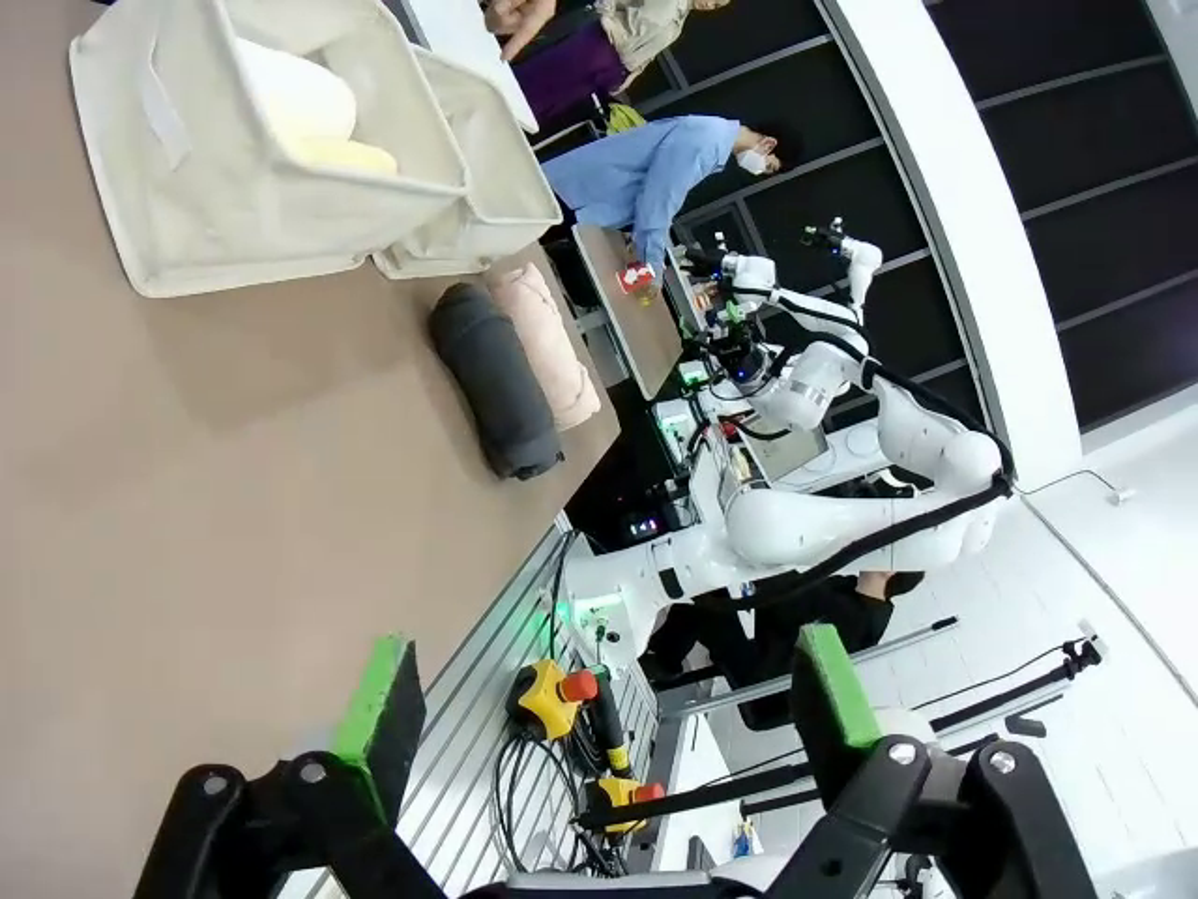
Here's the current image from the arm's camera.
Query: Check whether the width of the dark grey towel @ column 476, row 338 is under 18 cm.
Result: yes
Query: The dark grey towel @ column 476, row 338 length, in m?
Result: It measures roughly 0.212 m.
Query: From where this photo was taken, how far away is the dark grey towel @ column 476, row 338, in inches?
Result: Roughly 25.9 in.
